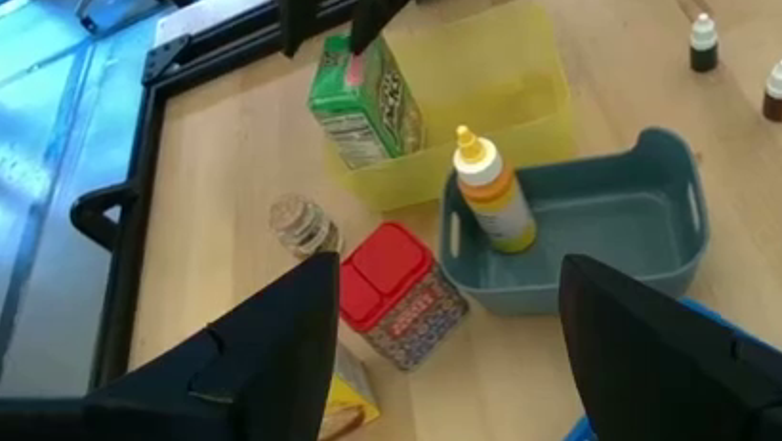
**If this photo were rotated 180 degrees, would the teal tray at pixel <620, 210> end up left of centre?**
Yes.

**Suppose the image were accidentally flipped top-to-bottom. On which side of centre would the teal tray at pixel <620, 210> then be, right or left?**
Right.

